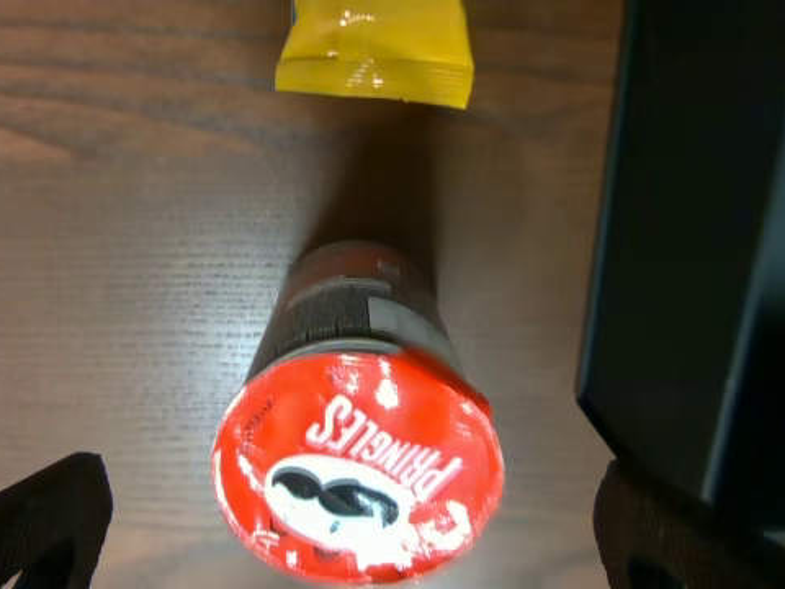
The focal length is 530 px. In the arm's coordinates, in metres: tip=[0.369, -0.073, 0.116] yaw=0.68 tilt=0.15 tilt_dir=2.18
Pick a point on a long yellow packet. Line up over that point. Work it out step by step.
Long yellow packet: pixel (372, 48)
Where the gripper would land: (344, 411)
Error right in the image ≈ 0.009 m
Error up in the image ≈ 0.086 m
Image right, in the arm's axes = (cos(yaw), sin(yaw)) = (cos(0.68), sin(0.68)) = (0.778, 0.629)
Image up, in the arm's axes = (-sin(yaw), cos(yaw)) = (-0.629, 0.778)
Move = error right · image right + error up · image up = 0.009 · (0.778, 0.629) + 0.086 · (-0.629, 0.778) = (-0.047, 0.073) m
Target = tip + move = (0.369, -0.073) + (-0.047, 0.073) = (0.322, 0.000) m
Length of the move = √((-0.047)² + 0.073²) = 0.087 m
Lined up to begin with (within 0.02 m)? 0.087 ≥ 0.02, so no
